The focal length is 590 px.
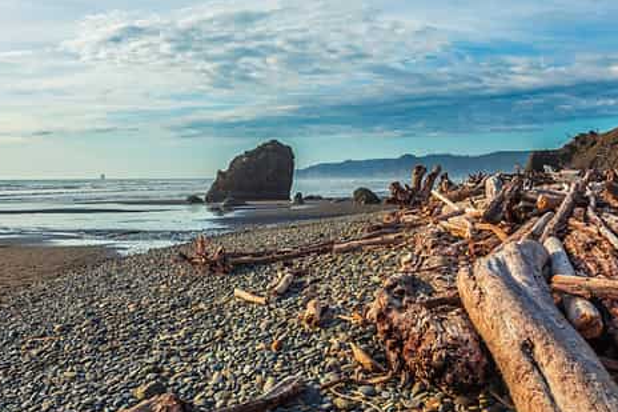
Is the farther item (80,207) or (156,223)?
(80,207)

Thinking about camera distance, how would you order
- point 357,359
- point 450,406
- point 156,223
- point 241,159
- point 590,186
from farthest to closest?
point 241,159, point 156,223, point 590,186, point 357,359, point 450,406

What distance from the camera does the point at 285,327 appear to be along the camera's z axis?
7.43 m

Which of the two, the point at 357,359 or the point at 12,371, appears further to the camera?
the point at 12,371

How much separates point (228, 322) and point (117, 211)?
31.8 meters

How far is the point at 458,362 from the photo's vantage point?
4735 millimetres

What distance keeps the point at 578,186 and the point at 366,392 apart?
6029 mm

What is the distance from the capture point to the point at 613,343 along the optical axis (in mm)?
5041

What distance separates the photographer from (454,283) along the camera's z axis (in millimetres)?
6147

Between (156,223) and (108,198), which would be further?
(108,198)

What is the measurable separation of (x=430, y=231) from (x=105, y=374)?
21.2 ft

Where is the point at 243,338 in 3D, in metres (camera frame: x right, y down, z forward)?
(-0.84, 1.69, 7.36)

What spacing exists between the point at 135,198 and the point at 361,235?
4412 centimetres

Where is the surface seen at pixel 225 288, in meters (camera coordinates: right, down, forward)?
(-1.48, 1.48, 10.27)

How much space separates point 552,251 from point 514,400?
322 centimetres

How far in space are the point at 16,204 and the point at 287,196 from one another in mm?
21151

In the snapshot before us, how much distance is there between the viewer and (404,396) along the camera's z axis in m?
5.02

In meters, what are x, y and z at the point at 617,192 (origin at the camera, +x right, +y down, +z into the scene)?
(4.95, -0.18, 9.57)

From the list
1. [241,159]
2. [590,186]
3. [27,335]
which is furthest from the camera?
[241,159]

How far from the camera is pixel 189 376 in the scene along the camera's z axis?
6279mm

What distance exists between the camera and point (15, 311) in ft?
33.8

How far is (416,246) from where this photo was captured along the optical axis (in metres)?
10.3

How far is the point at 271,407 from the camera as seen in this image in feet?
16.6
